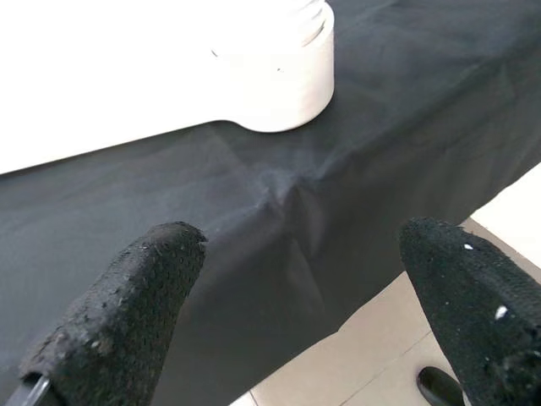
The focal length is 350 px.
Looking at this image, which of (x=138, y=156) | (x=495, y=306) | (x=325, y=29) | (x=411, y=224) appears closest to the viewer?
(x=495, y=306)

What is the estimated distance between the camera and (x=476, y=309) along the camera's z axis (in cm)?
6.9

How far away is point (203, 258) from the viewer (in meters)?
0.107

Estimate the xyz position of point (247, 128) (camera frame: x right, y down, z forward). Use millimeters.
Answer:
(-17, -48, 219)

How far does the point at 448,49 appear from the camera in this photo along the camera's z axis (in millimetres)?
219

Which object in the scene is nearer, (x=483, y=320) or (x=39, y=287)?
(x=483, y=320)

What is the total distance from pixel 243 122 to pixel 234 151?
2.1 centimetres

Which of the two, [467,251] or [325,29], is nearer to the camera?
[467,251]

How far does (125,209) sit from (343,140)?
13.5 centimetres

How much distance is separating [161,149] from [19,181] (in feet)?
0.357

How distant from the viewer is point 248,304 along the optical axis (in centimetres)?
19.8

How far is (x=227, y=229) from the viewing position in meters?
0.183

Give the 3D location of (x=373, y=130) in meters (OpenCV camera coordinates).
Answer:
(0.058, -0.042, 0.199)

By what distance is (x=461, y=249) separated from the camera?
0.251ft

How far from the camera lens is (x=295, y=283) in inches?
8.30

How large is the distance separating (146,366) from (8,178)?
24.8 cm

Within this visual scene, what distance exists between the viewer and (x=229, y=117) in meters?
0.222

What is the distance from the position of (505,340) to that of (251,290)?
0.147 meters

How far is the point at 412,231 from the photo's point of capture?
0.095 m

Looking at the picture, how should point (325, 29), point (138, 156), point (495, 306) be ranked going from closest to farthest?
point (495, 306), point (325, 29), point (138, 156)

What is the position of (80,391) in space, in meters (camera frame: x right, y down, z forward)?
(-0.031, 0.030, 0.054)

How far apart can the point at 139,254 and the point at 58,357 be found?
25 millimetres

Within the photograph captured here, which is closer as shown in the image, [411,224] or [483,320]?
[483,320]
